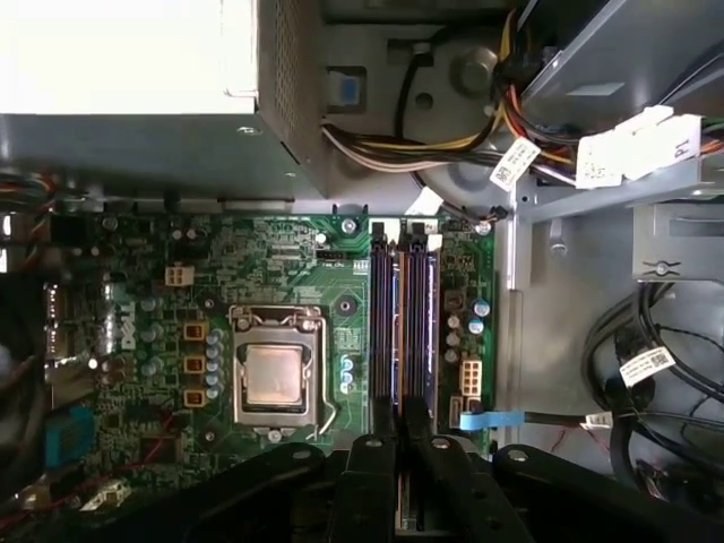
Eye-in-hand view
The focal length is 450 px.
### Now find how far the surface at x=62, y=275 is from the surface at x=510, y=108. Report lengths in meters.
~0.241m

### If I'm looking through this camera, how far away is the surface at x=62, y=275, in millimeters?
I'd estimate 235mm.

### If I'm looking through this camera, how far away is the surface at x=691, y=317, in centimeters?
Maybe 25.5cm.

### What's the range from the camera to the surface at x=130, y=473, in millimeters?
251mm from the camera.

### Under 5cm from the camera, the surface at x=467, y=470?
No.

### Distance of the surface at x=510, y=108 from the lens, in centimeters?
Around 20.2cm.

